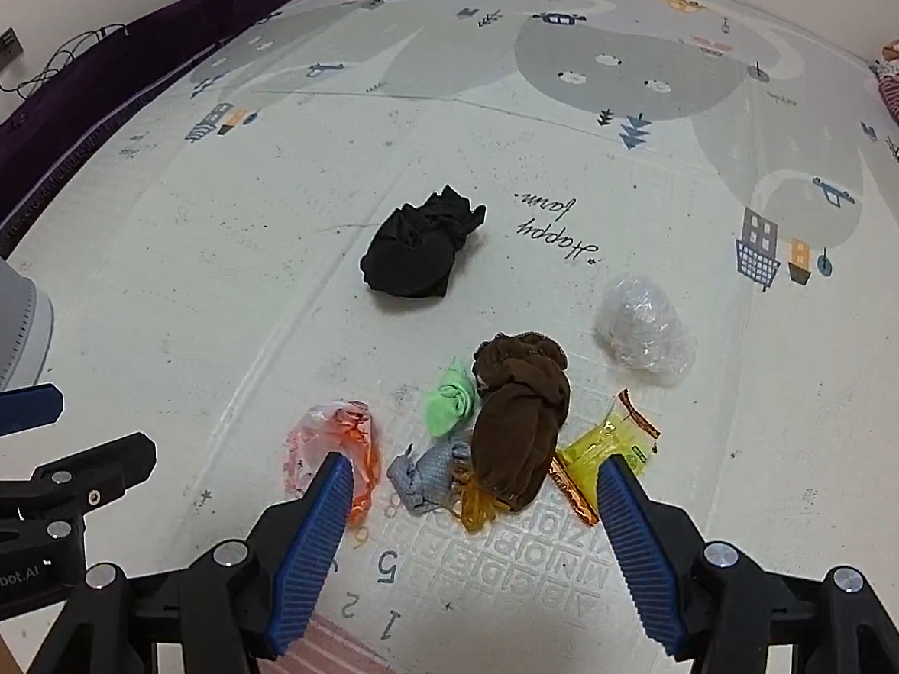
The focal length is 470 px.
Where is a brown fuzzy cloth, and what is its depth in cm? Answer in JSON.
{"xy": [519, 372], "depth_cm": 31.7}
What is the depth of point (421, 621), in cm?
29.5
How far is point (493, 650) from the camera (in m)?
0.28
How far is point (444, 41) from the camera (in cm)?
68.3
